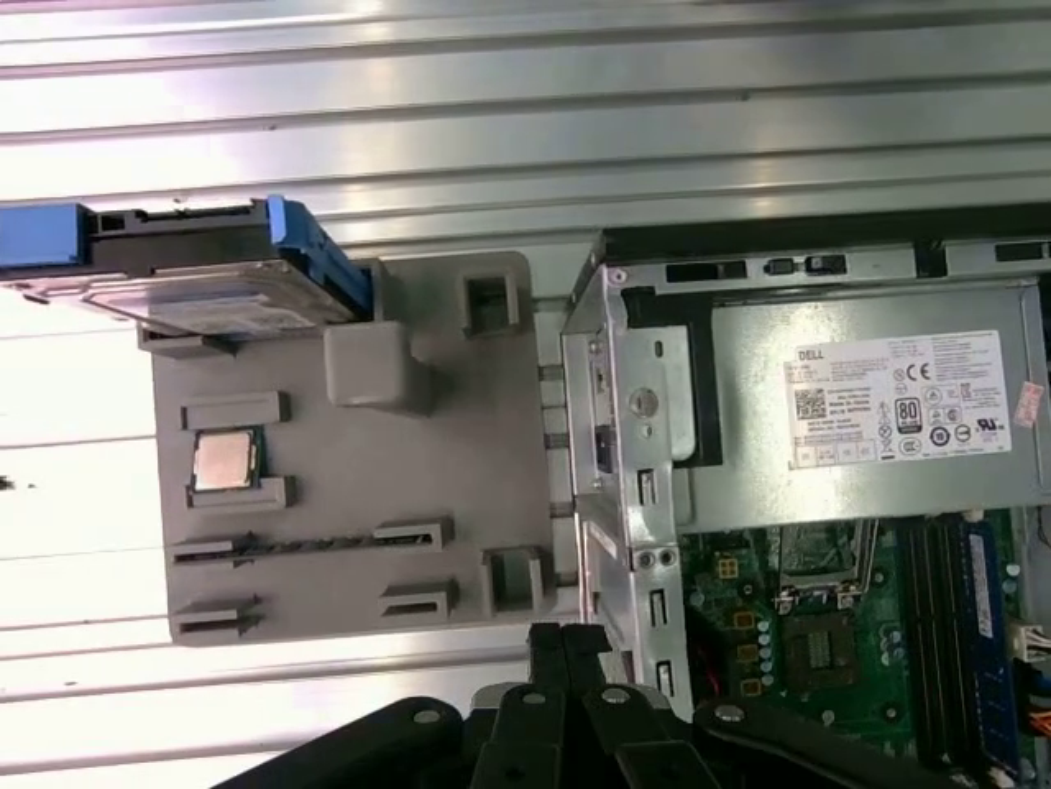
Jaw opening for the square silver processor chip, in cm? No need to be exact. Answer in a sentence.
The true width of the square silver processor chip is 3 centimeters.
